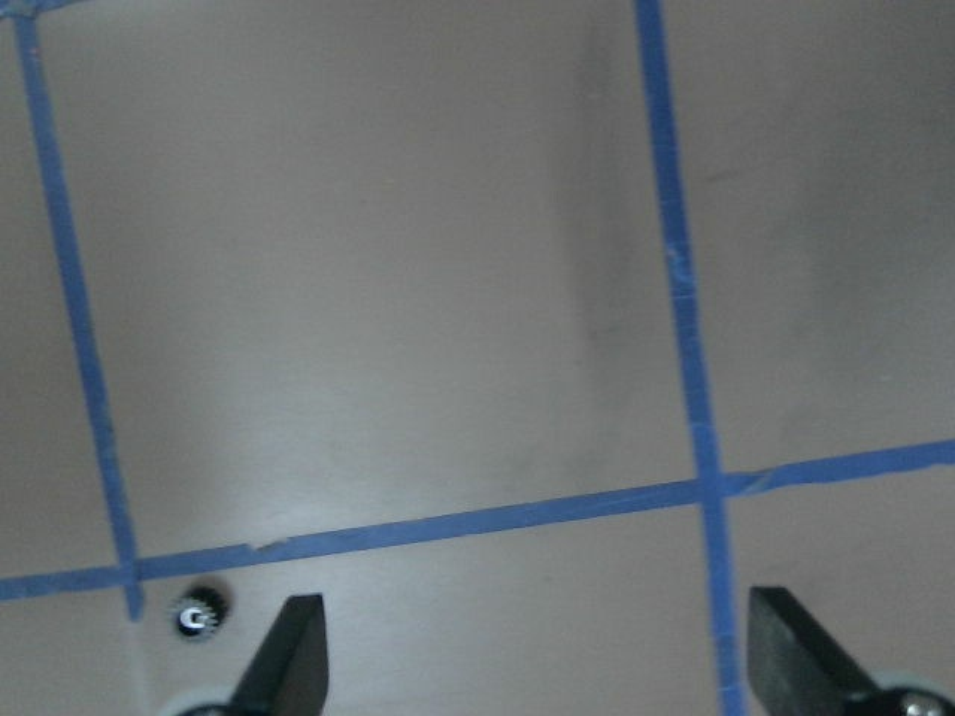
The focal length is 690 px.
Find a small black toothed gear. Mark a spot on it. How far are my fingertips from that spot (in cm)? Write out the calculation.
Where the fingertips would meet: pixel (531, 607), depth ≈ 16.0 cm
Small black toothed gear: pixel (200, 610), depth ≈ 29.8 cm
Forward = object depth - fingertip depth = 29.8 - 16.0 = 13.8 cm
Right of the fingertips ≈ -13.2 cm
Down from the fingertips ≈ 5.1 cm
Straight-line distance = sqrt(forward^2 + right^2 + down^2) = sqrt(13.8^2 + (-13.2)^2 + 5.1^2) = 19.8 cm
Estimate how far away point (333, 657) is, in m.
0.297
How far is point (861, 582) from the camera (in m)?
0.277
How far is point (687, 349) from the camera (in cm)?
27.2
